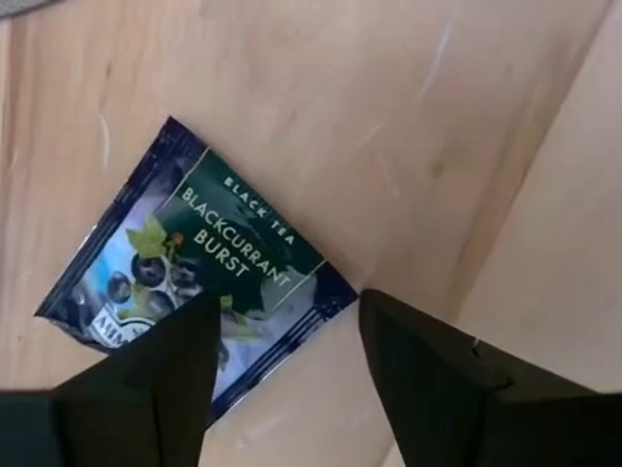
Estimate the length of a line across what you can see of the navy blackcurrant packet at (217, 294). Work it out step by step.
Real size: about 6.5 cm
Endpoints: (103, 215), (295, 348)
Size in the image = sqrt((295 - 103)^2 + (348 - 215)^2) = 234 px
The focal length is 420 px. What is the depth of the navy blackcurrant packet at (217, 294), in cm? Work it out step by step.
Distance = focal length * real size / size in the image = 420 * 6.5 / 234 = 11.7 cm
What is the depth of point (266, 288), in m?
0.11
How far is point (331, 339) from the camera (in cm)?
11.2
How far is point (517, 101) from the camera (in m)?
0.09
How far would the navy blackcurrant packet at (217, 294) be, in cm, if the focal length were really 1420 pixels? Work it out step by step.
Distance = focal length * real size / size in the image = 1420 * 6.5 / 234 = 39.4 cm
